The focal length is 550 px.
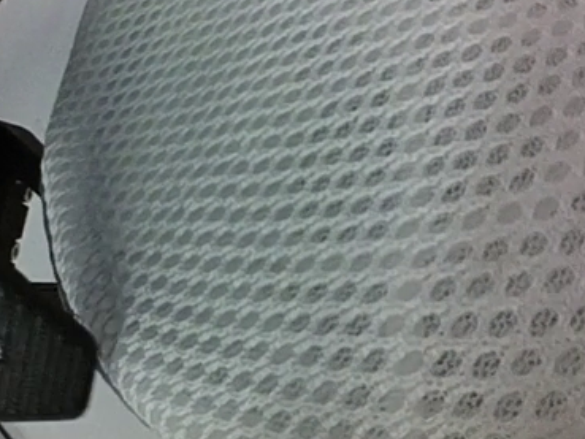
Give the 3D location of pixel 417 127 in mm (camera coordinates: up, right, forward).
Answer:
(18, 25, 104)

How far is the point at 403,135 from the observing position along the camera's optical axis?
105 mm

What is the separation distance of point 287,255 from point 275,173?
0.02 m

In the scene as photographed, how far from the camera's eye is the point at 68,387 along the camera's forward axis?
7.8 cm

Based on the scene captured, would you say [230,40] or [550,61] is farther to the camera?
[230,40]

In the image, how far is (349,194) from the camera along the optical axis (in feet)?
0.34

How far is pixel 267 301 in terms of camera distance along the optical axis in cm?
10.1

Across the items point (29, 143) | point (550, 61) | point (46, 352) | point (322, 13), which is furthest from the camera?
point (29, 143)

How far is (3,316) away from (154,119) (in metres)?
0.06

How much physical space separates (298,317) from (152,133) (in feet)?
0.18

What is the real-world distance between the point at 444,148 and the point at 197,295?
5.6cm

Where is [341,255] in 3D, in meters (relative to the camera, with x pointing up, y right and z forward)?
(-0.007, 0.009, 0.101)

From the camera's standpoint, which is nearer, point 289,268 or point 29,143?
point 289,268

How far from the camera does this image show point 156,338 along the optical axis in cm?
10.4

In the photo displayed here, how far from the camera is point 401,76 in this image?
107 millimetres

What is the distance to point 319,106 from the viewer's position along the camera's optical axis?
0.366 feet

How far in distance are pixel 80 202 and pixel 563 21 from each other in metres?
0.11

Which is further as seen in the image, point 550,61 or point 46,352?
point 550,61

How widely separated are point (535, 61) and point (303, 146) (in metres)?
0.05

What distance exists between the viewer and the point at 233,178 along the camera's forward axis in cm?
11.3

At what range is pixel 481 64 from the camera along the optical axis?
0.334 feet

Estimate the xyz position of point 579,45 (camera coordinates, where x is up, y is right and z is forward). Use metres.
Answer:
(0.033, 0.058, 0.095)

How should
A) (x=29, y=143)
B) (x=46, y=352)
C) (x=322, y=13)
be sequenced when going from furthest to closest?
(x=29, y=143), (x=322, y=13), (x=46, y=352)
